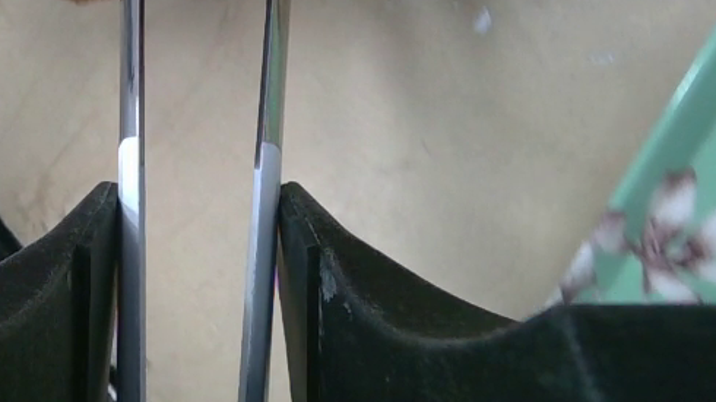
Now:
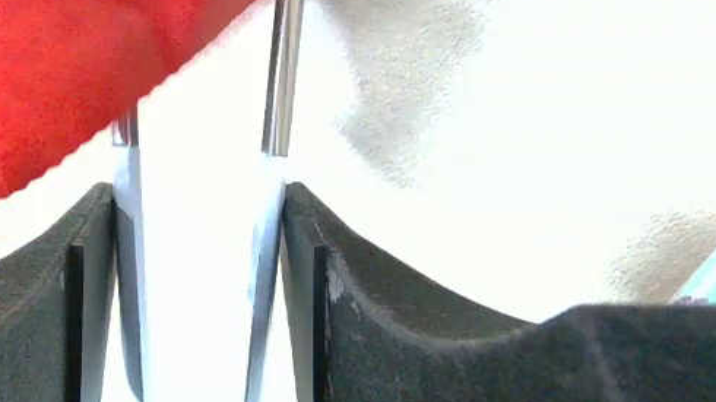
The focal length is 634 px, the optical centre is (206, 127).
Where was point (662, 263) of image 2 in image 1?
[601, 205]
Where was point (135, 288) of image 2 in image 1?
moved
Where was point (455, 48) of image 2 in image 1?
[443, 59]
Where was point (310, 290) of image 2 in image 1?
on the gripper
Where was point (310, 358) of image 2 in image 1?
on the gripper
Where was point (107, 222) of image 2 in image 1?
on the gripper
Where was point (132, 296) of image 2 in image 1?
moved
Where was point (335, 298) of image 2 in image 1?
on the gripper
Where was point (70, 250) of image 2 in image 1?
on the gripper
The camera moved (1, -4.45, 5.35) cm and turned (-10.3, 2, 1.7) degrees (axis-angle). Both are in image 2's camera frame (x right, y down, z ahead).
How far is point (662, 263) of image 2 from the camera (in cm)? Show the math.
Match in image 1: (601, 205)
Lens distortion: too large to triangulate
Estimated depth ~ 13.9 cm
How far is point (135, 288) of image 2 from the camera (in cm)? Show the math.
Match in image 1: it moved, so can't triangulate
Estimated depth ~ 13.3 cm
